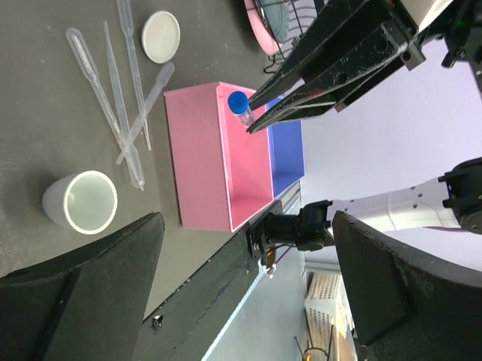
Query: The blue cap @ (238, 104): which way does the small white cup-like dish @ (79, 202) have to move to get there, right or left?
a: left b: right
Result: b
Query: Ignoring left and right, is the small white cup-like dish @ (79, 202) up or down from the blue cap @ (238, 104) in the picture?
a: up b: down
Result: b
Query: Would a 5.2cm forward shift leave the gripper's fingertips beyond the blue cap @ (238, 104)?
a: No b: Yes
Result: a
